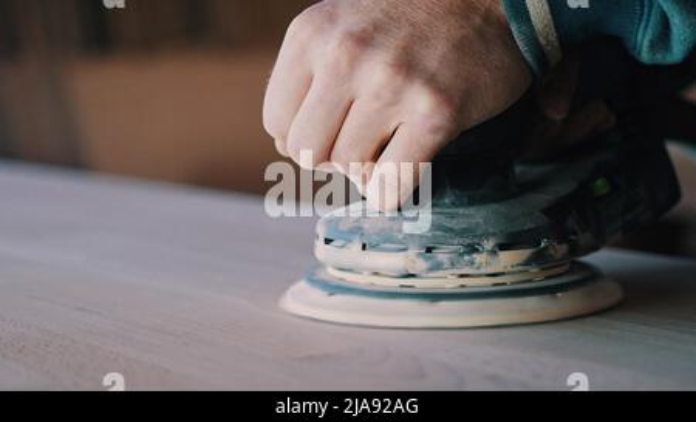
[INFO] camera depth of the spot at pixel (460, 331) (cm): 71
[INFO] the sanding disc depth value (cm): 72
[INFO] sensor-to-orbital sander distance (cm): 71
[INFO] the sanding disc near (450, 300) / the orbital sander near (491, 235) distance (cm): 3
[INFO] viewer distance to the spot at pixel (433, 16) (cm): 69
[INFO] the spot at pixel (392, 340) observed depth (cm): 70
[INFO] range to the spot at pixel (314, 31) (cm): 70
